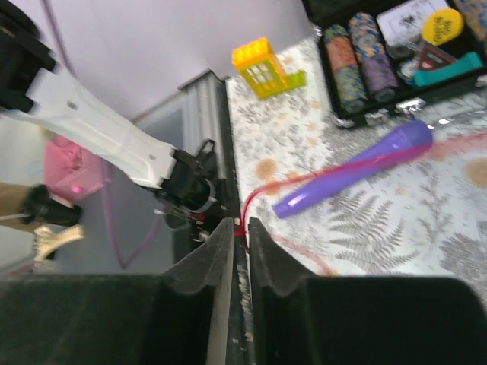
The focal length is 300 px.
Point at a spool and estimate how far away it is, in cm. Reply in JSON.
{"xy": [352, 95], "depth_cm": 43.9}
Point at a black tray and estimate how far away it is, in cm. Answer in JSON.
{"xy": [325, 13], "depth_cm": 52.2}
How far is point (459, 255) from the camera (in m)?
0.34
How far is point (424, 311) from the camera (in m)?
0.03
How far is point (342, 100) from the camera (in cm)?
45.0
